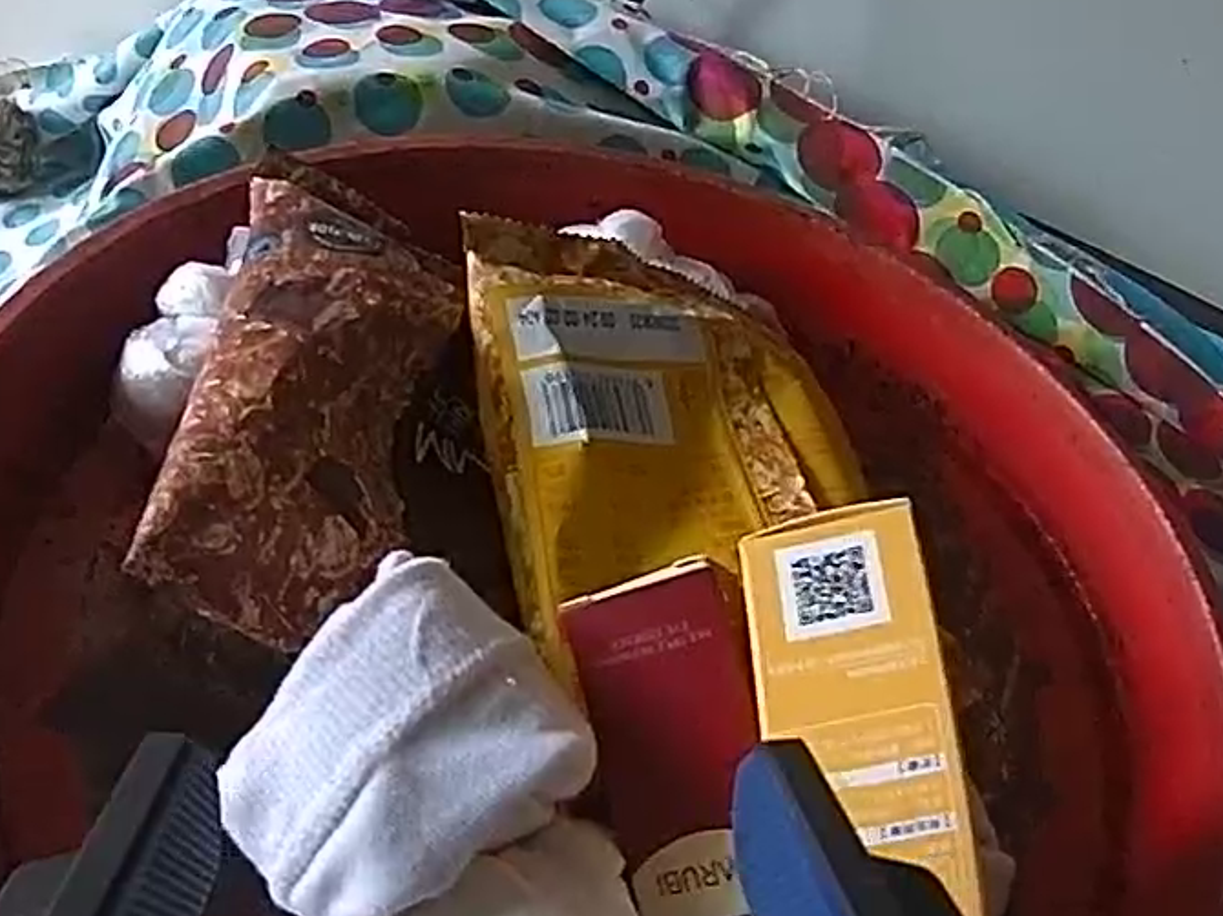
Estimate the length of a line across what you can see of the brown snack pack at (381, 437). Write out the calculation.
Actual size: about 6.6 cm
Opposite edges: (198, 377), (482, 471)
Size in the image = sqrt((482 - 198)^2 + (471 - 377)^2) = 299 px
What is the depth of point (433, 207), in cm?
34.4
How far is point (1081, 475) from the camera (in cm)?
29.1
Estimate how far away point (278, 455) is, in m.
0.22
